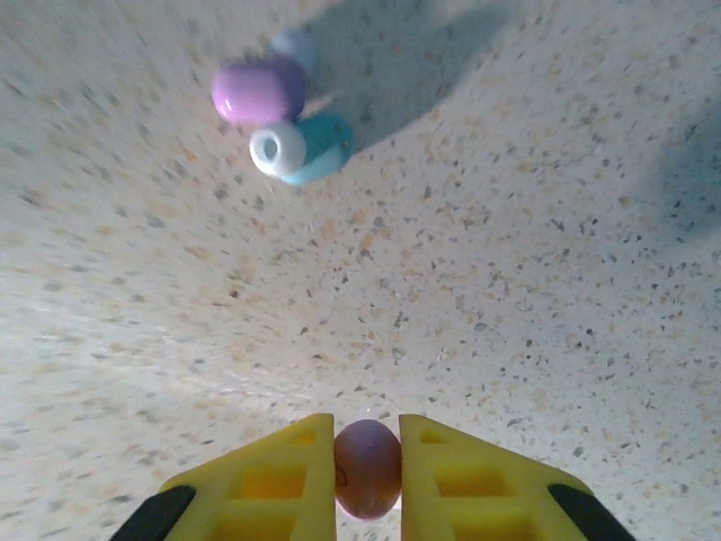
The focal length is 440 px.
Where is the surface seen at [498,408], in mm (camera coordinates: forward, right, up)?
(143, 44, -43)

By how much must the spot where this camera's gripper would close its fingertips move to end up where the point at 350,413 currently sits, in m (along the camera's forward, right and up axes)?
(0.042, -0.005, -0.008)

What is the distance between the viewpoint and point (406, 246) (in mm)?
126

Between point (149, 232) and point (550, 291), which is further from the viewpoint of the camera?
point (550, 291)

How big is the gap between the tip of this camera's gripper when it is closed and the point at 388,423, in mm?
47

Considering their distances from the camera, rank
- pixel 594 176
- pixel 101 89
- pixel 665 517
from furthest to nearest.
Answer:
pixel 665 517 > pixel 594 176 > pixel 101 89

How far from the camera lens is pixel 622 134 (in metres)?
0.128

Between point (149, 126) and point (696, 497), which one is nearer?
point (149, 126)

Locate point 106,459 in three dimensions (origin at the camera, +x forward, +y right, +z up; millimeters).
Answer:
(126, -74, -53)

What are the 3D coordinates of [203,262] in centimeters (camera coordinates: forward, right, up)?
(11.8, -4.3, 0.3)

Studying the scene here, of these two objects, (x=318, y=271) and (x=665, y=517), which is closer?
(x=318, y=271)

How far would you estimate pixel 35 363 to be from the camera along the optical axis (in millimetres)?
117

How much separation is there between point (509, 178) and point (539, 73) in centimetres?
2.9

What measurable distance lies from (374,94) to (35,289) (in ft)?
0.334

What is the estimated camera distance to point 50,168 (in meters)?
0.108

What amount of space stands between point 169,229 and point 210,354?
0.036 meters

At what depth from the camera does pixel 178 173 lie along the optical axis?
0.368 ft

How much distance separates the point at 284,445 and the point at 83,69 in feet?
0.324

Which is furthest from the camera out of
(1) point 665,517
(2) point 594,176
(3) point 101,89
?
(1) point 665,517

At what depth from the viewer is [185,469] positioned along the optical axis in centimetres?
13.1

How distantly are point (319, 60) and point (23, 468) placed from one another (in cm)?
13.8

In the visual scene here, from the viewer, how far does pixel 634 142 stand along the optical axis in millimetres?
129

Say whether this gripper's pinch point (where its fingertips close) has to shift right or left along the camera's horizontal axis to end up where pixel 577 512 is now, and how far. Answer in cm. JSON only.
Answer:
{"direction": "right", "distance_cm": 2.6}

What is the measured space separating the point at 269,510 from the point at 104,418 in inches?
3.54

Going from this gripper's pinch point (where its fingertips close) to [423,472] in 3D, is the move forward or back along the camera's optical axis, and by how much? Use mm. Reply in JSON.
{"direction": "back", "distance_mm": 27}

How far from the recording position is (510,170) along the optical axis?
0.126m

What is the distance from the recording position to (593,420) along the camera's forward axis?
15.0 centimetres
